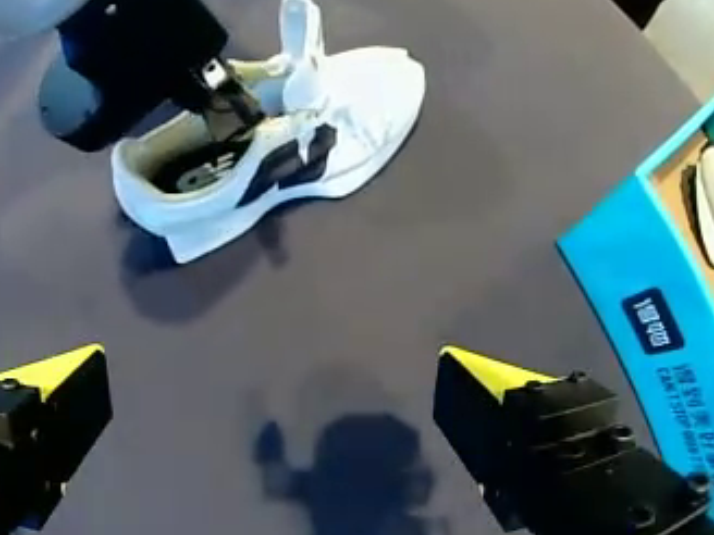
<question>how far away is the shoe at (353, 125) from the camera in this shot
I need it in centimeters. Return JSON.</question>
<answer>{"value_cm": 35.8}</answer>
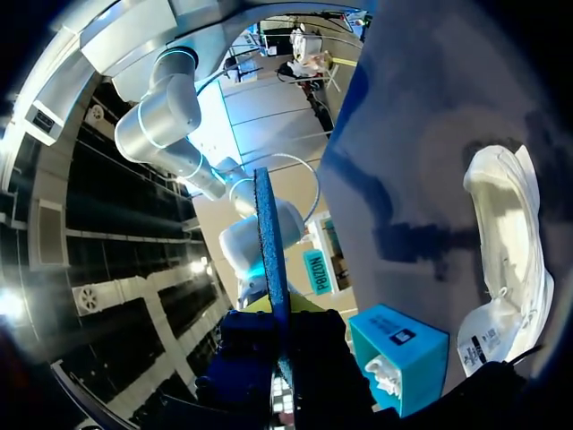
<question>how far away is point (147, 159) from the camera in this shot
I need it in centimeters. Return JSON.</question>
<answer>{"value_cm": 31.7}</answer>
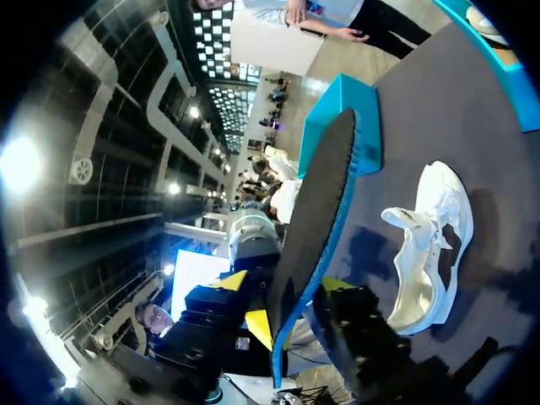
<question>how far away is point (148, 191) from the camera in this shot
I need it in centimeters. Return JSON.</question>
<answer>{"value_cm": 481.7}</answer>
